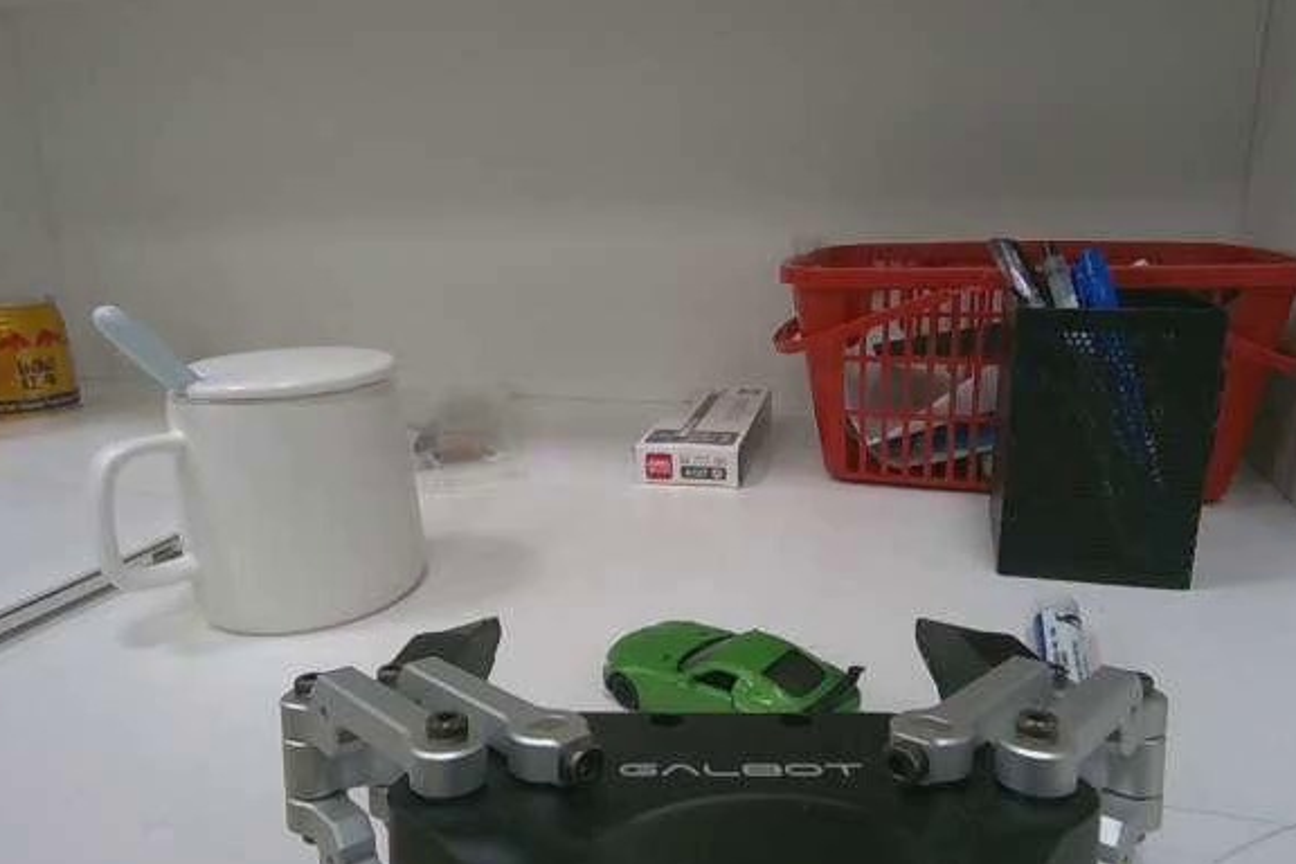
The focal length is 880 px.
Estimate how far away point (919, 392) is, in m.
0.442
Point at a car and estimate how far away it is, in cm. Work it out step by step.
Location: (727, 669)
Edge pixels: (604, 668), (838, 668)
Apparent size = 838 − 604 = 234 px
Physical size ≈ 7.1 cm
Distance = focal length × physical size ÷ apparent size = 880 × 7.1 ÷ 234 = 26.7 cm
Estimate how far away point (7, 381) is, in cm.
67.0
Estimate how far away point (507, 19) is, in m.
0.627
